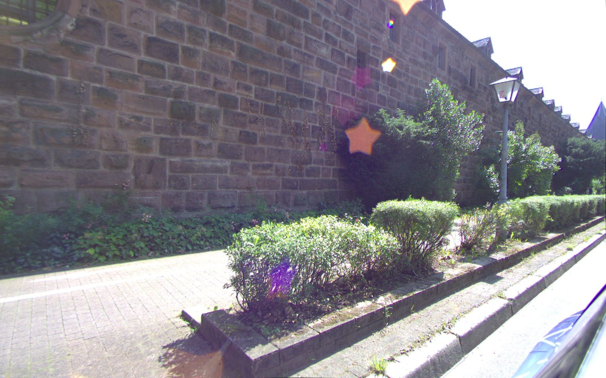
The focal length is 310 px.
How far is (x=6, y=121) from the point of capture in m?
5.16

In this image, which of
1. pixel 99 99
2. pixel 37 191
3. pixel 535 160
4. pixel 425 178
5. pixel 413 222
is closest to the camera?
pixel 413 222

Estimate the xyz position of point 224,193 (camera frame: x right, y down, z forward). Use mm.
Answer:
(-1844, 197, 7782)

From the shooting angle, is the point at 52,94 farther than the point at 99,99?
No

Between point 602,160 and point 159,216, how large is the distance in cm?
4100

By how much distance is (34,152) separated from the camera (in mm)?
5395

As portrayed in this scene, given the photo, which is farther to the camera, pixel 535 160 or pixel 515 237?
pixel 535 160

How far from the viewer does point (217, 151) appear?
767 cm

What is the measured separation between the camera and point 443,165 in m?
11.7

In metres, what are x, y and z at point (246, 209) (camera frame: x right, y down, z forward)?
(-1.38, 0.62, 8.25)

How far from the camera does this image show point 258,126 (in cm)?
840

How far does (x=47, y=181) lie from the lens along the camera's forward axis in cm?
552

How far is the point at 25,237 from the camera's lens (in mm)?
4500

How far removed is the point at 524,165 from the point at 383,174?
12.0 metres

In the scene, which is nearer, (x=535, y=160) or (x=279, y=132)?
(x=279, y=132)

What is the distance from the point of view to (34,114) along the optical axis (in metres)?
5.39

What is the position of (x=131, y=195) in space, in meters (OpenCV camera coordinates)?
(-3.46, 0.20, 6.46)

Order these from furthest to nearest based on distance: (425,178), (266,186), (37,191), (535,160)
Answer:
(535,160)
(425,178)
(266,186)
(37,191)

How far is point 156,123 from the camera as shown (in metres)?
6.70

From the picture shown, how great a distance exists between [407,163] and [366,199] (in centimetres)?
198

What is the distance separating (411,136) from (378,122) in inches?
45.2

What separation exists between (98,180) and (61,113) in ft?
4.21

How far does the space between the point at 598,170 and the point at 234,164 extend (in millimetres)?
38426
